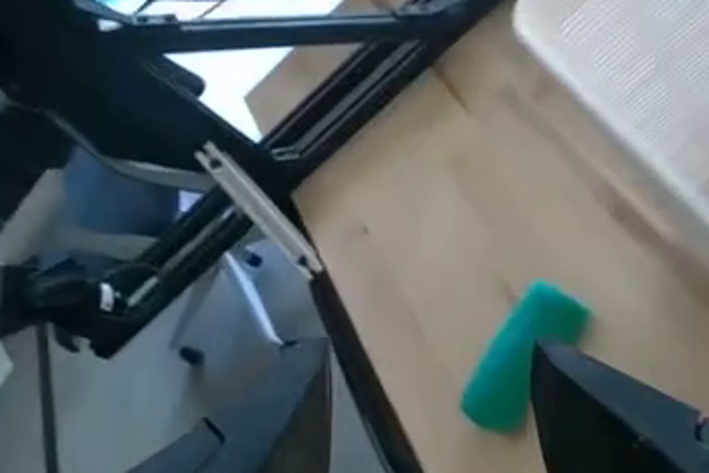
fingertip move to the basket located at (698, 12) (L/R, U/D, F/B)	right 0.14 meters, up 0.05 meters, forward 0.24 meters
